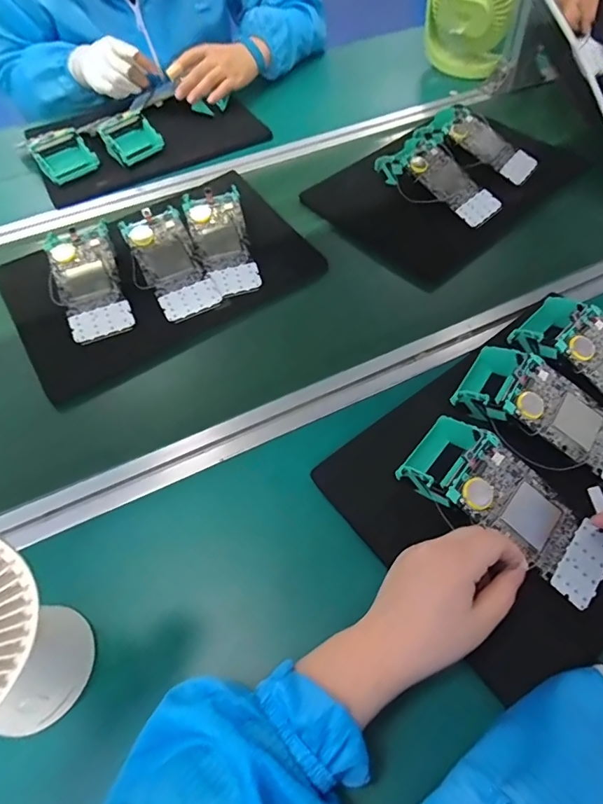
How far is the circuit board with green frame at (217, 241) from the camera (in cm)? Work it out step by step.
Edge pixels: (207, 186), (235, 295)
Actual size ≈ 14.1 cm
Size in the image = √((235 - 207)² + (295 - 186)²) = 113 px
Focal length ≈ 470 px
Distance from the camera = focal length · actual size / size in the image = 470 · 14.1 / 113 = 58.6 cm
